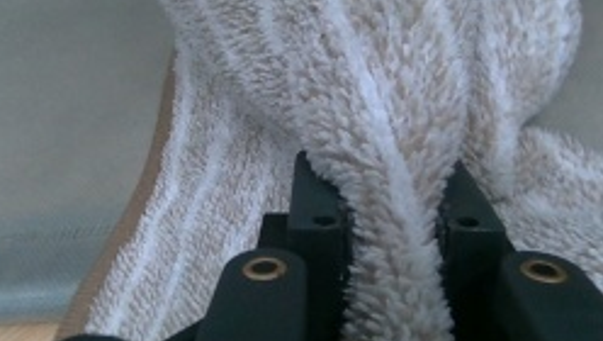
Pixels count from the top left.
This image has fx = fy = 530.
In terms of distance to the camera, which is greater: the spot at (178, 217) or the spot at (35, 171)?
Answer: spot at (35, 171)
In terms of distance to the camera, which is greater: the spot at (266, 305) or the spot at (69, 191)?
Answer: spot at (69, 191)
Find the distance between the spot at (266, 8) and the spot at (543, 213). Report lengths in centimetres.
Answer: 6.0
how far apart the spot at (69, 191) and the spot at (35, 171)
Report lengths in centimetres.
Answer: 1.9
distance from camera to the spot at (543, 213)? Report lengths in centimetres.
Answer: 9.1
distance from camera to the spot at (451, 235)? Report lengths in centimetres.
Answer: 7.3
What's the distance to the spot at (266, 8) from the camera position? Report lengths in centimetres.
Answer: 9.0
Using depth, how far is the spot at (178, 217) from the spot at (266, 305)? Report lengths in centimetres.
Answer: 5.6
